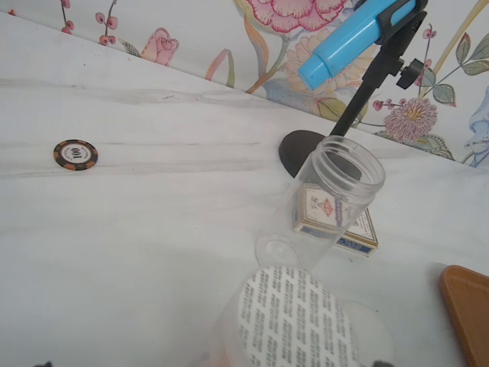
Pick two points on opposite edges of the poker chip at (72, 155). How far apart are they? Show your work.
Physical span: about 4.1 cm
Edges: (53, 155), (97, 155)
Span in pixels = 97 - 53 = 44 px
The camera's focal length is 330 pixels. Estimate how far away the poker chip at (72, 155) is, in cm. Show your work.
Distance from the camera = focal length * physical span / span in pixels = 330 * 4.1 / 44 = 30.7 cm
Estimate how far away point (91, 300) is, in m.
0.23
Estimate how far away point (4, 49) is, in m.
0.40
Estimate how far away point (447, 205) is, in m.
0.48
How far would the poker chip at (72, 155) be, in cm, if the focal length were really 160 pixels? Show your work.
Distance from the camera = focal length * physical span / span in pixels = 160 * 4.1 / 44 = 14.9 cm
